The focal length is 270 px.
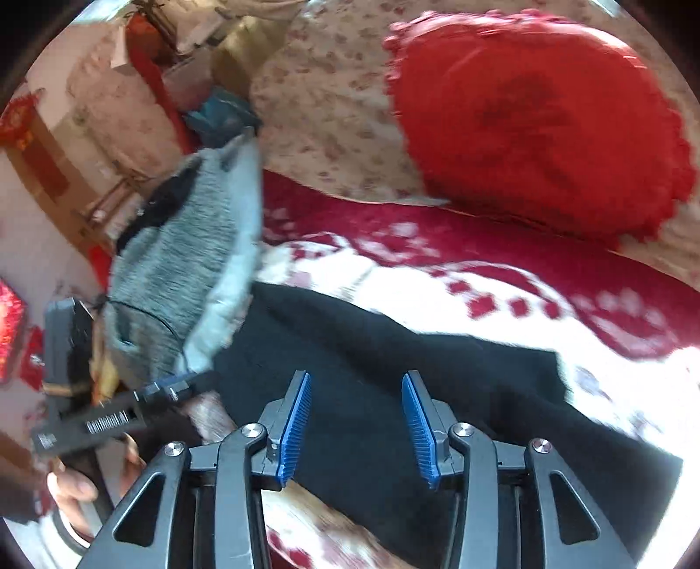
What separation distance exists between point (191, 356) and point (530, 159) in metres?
0.47

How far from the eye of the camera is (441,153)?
0.902 feet

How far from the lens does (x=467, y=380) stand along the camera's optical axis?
0.459 feet

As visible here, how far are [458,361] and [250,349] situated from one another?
0.18 m

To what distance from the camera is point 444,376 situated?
149 mm

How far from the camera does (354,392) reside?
0.18 m

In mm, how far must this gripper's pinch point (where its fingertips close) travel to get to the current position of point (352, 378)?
62

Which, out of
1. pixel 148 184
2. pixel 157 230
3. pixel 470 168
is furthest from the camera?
pixel 148 184

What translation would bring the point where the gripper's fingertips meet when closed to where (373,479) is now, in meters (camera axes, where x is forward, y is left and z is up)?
(0.008, -0.012, -0.064)

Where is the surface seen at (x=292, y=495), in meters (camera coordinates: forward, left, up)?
(0.178, 0.048, -0.151)

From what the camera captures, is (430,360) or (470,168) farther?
(470,168)

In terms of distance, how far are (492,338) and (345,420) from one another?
0.401 ft

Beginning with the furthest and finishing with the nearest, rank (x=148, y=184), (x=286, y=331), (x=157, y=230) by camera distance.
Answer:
1. (x=148, y=184)
2. (x=157, y=230)
3. (x=286, y=331)

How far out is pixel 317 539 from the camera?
0.15m

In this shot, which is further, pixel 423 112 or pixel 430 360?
pixel 423 112

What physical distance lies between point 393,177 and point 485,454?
1.550 ft

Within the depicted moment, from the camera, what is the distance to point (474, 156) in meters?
0.25

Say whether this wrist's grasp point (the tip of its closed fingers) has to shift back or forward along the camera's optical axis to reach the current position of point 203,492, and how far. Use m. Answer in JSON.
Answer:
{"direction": "back", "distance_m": 0.069}

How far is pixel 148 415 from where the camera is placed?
0.12 m

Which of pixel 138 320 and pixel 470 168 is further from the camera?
pixel 138 320

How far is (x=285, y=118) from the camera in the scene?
0.56 metres

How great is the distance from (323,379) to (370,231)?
0.21 metres

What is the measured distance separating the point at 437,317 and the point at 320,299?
4.01 inches

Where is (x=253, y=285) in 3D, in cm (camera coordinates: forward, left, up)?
(27.6, 10.5, 2.7)

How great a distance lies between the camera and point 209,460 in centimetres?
6.4

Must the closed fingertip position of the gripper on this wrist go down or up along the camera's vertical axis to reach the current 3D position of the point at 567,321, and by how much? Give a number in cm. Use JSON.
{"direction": "up", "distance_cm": 2.8}

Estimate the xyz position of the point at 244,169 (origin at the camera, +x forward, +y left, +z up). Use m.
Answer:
(0.453, 0.213, 0.279)
